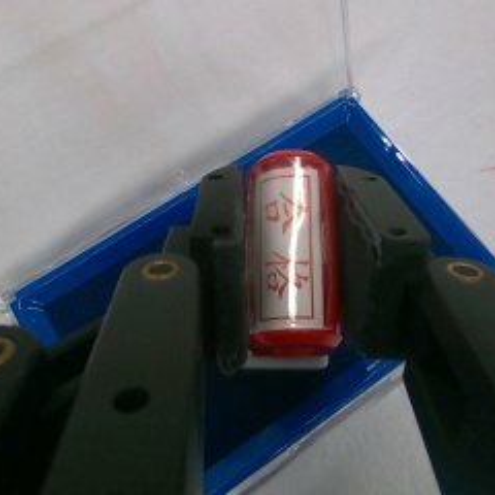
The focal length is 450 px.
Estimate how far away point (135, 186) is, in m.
0.168
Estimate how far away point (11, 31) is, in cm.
19.2
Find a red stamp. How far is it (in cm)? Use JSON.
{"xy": [291, 248], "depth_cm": 10.1}
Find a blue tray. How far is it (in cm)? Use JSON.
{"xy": [399, 174], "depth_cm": 15.0}
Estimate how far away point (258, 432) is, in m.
0.125
